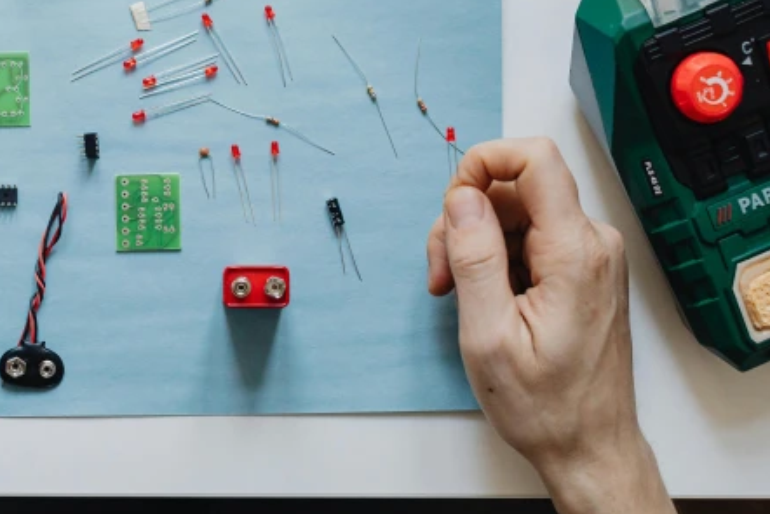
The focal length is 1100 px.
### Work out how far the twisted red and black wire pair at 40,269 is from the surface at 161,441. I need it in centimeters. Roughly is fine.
9

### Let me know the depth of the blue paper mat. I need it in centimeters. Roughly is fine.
46

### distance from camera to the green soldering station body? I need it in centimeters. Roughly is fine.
43

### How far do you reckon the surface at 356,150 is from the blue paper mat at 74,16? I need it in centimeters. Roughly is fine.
13

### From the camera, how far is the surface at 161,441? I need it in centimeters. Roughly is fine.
46

